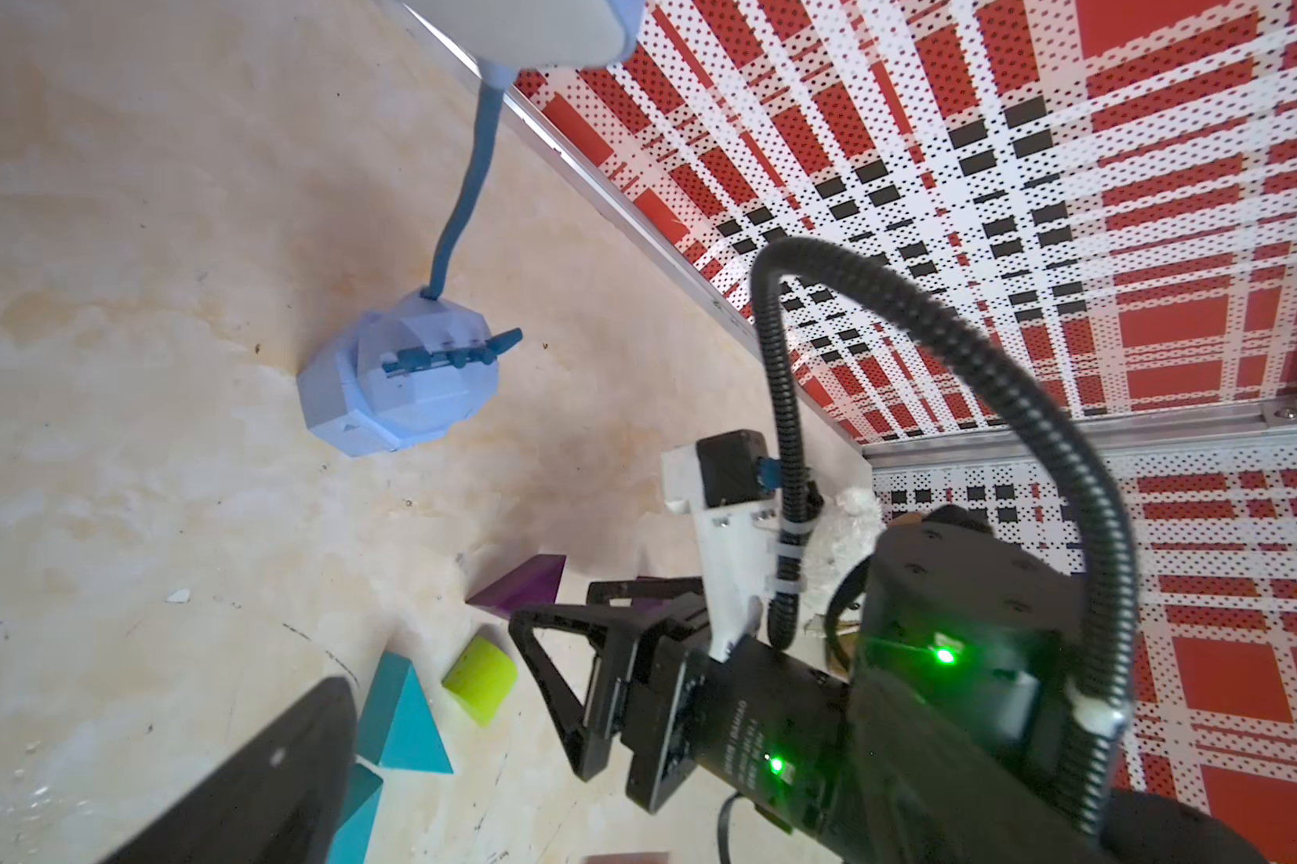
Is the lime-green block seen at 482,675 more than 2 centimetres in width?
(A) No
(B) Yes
B
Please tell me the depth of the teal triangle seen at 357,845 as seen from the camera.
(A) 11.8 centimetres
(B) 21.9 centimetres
B
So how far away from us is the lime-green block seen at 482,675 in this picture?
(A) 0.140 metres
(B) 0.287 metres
B
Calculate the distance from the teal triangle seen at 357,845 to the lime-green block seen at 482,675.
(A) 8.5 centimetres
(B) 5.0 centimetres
A
